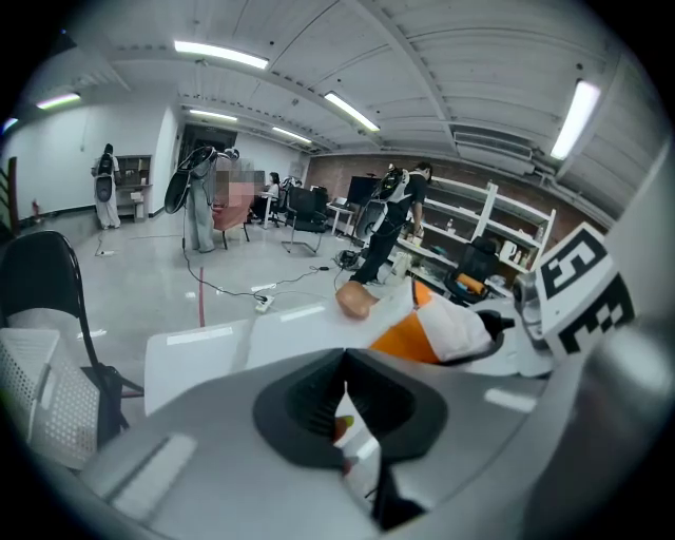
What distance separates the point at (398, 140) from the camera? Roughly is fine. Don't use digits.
Eleven feet
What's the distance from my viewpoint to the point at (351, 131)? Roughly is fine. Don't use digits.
Eleven feet
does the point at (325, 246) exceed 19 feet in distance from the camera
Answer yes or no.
No
